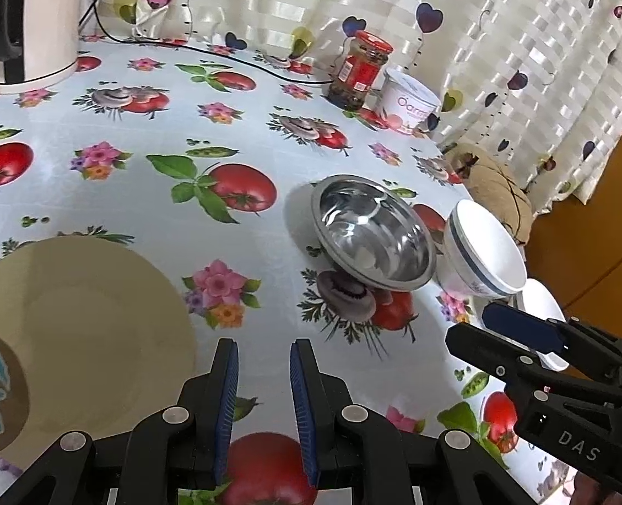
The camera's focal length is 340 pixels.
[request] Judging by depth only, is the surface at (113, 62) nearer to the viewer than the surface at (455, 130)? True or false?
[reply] True.
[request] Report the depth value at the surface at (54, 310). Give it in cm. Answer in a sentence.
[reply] The distance between the lens and the surface at (54, 310) is 15.6cm.
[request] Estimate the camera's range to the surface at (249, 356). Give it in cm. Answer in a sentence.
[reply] In this image, the depth of the surface at (249, 356) is roughly 21.8cm.
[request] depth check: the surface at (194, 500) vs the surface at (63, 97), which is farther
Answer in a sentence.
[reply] Comparing how far the surface at (194, 500) and the surface at (63, 97) are from the camera, the farther is the surface at (63, 97).
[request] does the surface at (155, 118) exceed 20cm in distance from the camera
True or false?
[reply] True.
